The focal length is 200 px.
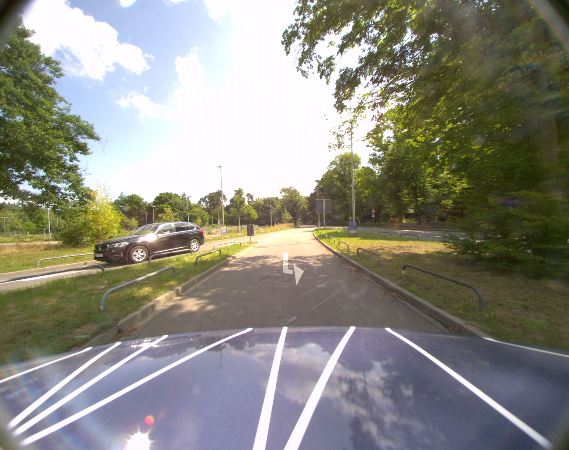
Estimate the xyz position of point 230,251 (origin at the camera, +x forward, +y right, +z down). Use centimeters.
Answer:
(1024, -284, 121)

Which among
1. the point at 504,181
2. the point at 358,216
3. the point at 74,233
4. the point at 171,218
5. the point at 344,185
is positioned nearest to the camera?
the point at 504,181

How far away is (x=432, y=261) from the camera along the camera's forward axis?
639 centimetres

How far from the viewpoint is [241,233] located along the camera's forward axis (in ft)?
90.5

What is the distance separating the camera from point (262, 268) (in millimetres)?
7065

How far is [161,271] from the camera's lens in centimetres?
611

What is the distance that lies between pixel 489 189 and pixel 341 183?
54.9 m

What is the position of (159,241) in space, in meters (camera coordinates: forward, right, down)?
(9.07, -5.74, 0.66)

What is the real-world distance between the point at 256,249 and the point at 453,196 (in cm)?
2896

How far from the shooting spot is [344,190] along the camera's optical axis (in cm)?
5649

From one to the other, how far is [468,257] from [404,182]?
93.6 ft

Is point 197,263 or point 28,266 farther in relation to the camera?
point 28,266

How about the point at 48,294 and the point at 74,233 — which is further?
the point at 74,233

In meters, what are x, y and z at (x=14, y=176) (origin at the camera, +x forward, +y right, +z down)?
(13.23, -17.93, -3.32)

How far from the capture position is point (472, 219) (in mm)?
5233

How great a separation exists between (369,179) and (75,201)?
37.8 m

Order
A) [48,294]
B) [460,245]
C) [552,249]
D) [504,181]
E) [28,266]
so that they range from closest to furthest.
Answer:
[552,249]
[48,294]
[504,181]
[460,245]
[28,266]

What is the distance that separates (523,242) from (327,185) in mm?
60248

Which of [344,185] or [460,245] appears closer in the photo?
[460,245]

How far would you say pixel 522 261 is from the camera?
3.83m

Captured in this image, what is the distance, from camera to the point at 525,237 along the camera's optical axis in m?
4.06

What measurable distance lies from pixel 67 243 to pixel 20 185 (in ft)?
16.7

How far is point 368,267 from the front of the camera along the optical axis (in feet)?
19.7
